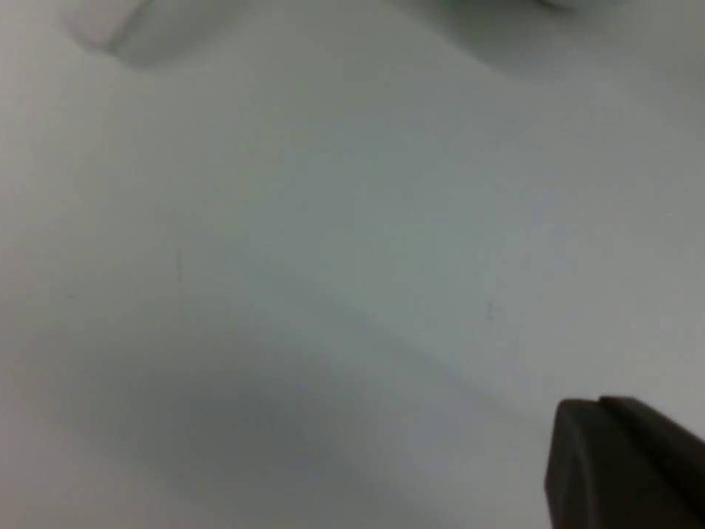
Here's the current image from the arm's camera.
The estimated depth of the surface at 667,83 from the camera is 0.246 metres.
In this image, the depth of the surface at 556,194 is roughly 0.243 metres.
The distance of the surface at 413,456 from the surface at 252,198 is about 0.108 metres.
